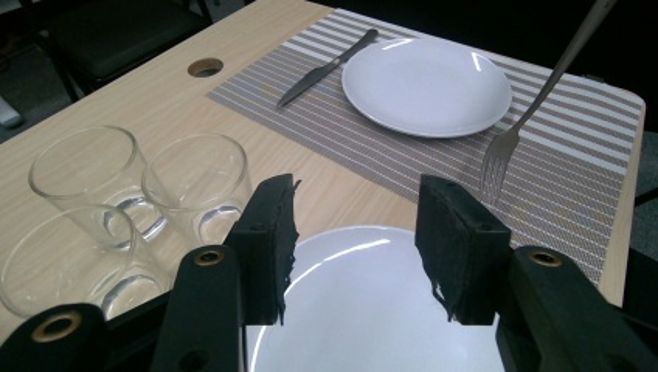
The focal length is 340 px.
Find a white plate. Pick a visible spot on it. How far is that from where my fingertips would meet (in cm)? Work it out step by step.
Where the fingertips would meet: at (359, 205), depth ~ 11.2 cm
White plate: at (424, 86), depth ~ 42.5 cm
Forward = object depth - fingertip depth = 42.5 - 11.2 = 31.3 cm
Right of the fingertips ~ 11.3 cm
Down from the fingertips ~ -13.2 cm
Distance = sqrt(forward**2 + right**2 + down**2) = sqrt(31.3**2 + 11.3**2 + (-13.2)**2) = 35.8 cm
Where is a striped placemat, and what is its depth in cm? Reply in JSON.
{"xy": [556, 205], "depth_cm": 31.6}
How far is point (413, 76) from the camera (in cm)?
43.7
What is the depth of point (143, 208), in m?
0.312
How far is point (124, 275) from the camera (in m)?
0.195
